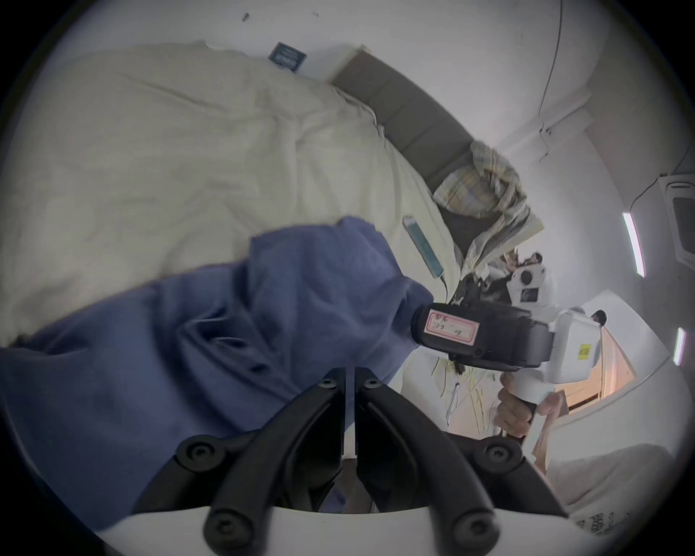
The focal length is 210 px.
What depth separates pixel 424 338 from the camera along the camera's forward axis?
0.452 feet

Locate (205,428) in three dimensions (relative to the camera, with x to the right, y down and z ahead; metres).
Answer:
(-0.091, 0.096, 0.088)

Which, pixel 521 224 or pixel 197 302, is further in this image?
pixel 521 224

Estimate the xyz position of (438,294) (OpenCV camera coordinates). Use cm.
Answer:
(20.9, 3.6, 44.5)

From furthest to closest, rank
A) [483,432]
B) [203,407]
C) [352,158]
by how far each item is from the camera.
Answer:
1. [483,432]
2. [352,158]
3. [203,407]

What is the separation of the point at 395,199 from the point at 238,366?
47.3 centimetres

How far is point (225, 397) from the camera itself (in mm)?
101

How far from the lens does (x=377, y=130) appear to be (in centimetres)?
68.7

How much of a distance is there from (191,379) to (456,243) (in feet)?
2.489

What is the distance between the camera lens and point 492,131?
236.7cm

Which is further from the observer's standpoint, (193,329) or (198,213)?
(198,213)

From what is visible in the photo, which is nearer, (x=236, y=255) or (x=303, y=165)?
(x=236, y=255)

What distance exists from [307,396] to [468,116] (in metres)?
3.133

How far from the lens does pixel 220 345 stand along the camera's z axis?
0.378 feet

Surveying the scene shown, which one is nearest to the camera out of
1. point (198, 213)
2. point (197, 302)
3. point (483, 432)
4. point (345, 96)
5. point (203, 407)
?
point (203, 407)

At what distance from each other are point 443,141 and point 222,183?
2.465 feet

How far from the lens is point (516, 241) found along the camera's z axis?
0.544 metres

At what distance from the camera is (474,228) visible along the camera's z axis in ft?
1.971

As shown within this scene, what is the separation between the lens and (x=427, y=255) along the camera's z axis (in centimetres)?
47.0

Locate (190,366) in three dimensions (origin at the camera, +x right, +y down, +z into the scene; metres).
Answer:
(-0.099, 0.055, 0.097)

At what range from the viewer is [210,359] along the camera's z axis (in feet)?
0.350

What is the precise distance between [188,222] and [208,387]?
0.427 feet

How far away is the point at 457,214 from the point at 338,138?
46.2 cm
